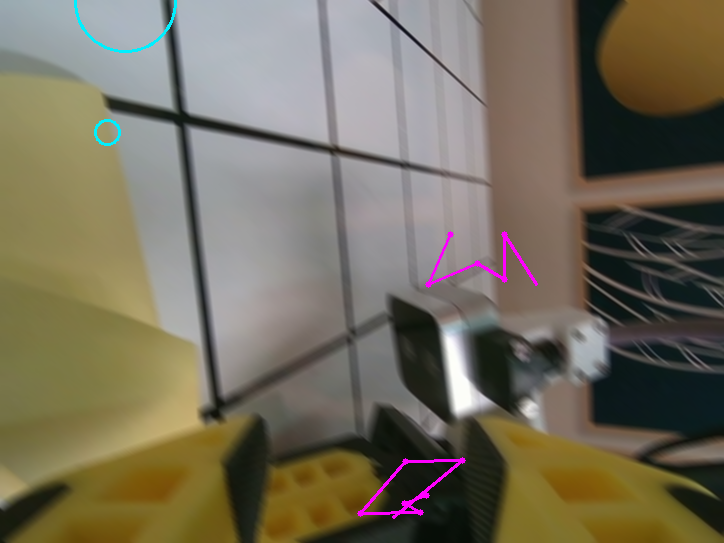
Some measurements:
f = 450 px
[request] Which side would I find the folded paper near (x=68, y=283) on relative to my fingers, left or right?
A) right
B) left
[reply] B) left
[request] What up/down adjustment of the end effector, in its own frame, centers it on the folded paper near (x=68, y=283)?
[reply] 0.8 inches up
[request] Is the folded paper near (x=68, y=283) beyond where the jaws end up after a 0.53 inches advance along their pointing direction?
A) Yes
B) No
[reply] A) Yes
